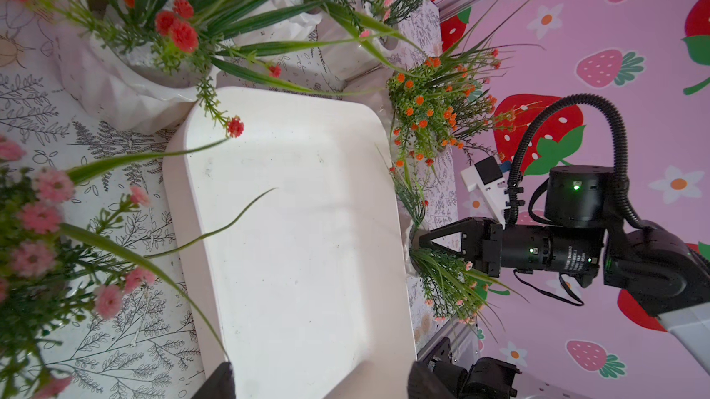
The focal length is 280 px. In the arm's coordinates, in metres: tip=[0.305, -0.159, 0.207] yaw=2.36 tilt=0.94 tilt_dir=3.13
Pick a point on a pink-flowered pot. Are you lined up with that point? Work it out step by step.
Pink-flowered pot: pixel (0, 234)
Going straight down, the gripper lands at: (162, 302)
Gap right in the picture ≈ -0.082 m
Gap up in the picture ≈ 0.043 m
Picture right, in the arm's axes = (cos(yaw), sin(yaw)) = (cos(2.36), sin(2.36)) = (-0.710, 0.704)
Picture up, in the arm's axes = (-sin(yaw), cos(yaw)) = (-0.704, -0.710)
Move = gap right · picture right + gap up · picture up = -0.082 · (-0.710, 0.704) + 0.043 · (-0.704, -0.710) = (0.028, -0.088) m
Goal = tip + move = (0.305, -0.159) + (0.028, -0.088) = (0.333, -0.247) m
Length of the move = √(0.028² + (-0.088)²) = 0.092 m
Lined up (within 0.02 m)? 0.092 ≥ 0.02, so no
